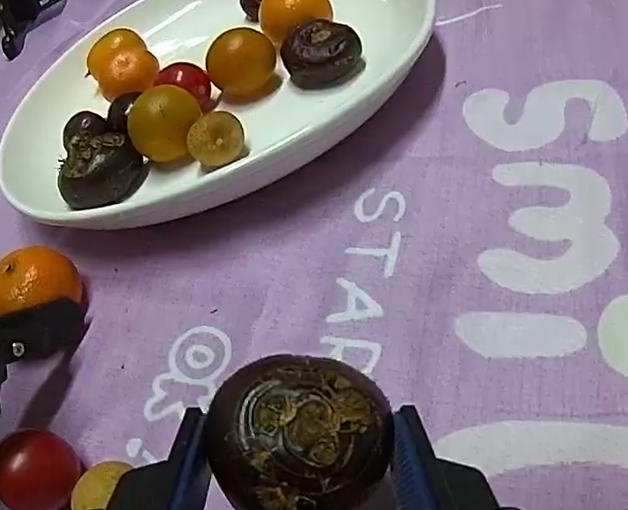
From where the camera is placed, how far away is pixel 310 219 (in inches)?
8.50

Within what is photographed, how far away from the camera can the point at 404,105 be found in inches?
9.69

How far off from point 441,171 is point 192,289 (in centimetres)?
11.0

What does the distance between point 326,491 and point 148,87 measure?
0.26 m

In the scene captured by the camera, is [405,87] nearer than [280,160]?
No

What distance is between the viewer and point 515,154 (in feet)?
0.67

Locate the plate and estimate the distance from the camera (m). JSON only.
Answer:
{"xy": [363, 64], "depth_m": 0.264}

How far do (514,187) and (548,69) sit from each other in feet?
0.27

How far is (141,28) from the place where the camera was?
0.36 meters

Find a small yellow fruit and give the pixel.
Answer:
[101, 486]

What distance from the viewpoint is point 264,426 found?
0.11 m

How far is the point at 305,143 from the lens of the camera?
0.20 metres

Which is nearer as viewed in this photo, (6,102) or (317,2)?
(317,2)

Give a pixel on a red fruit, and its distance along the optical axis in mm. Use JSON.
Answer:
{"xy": [36, 473], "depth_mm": 148}

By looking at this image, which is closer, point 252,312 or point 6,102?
point 252,312

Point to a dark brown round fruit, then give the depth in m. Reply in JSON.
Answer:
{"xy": [299, 452], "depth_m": 0.105}

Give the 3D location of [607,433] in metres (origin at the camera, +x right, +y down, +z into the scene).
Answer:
(0.082, 0.048, 0.128)

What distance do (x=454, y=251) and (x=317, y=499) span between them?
0.352ft

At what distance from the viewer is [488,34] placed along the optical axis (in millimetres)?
266

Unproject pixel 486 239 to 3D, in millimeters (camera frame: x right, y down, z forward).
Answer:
(61, -6, 184)

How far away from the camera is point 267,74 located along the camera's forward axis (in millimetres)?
264
